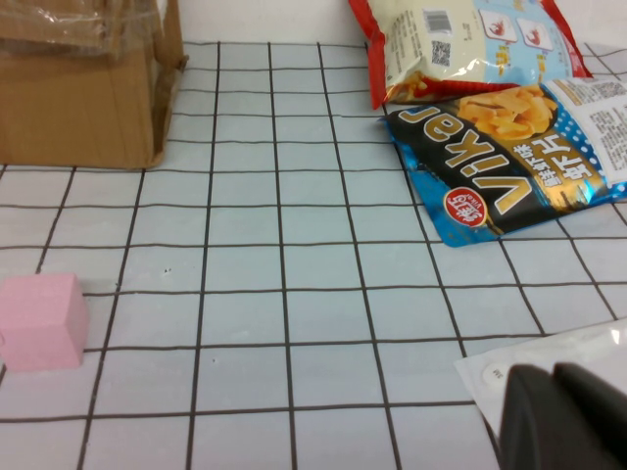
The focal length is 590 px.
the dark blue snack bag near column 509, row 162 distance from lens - 432 mm
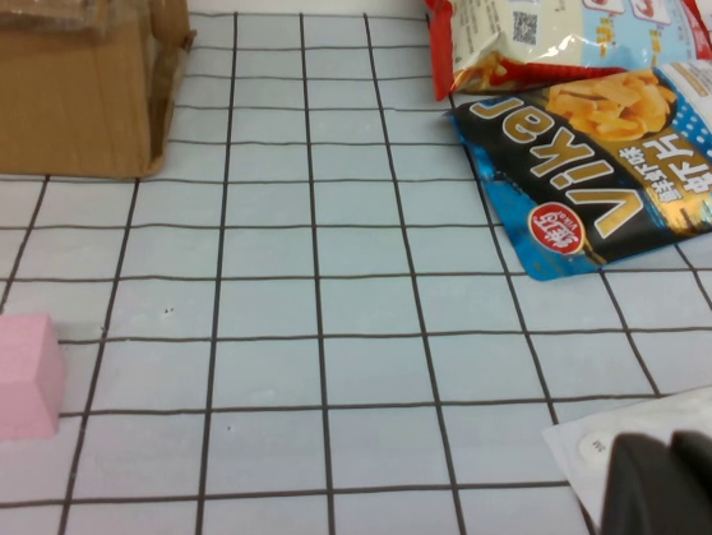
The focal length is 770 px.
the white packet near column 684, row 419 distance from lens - 352 mm
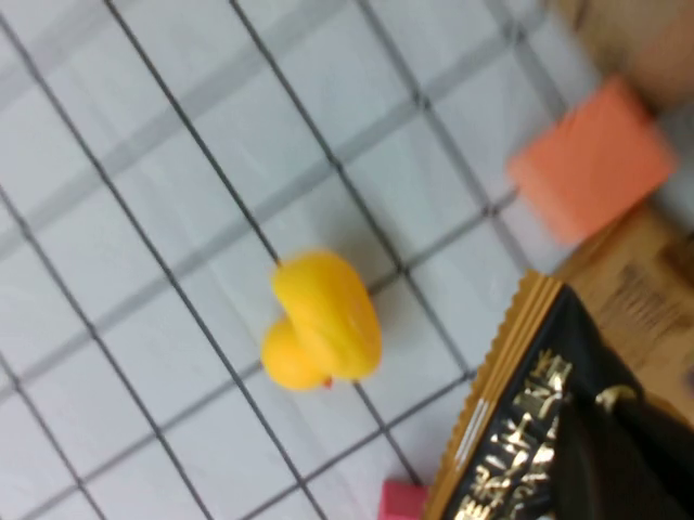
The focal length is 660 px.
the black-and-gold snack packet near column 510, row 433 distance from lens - 115 mm
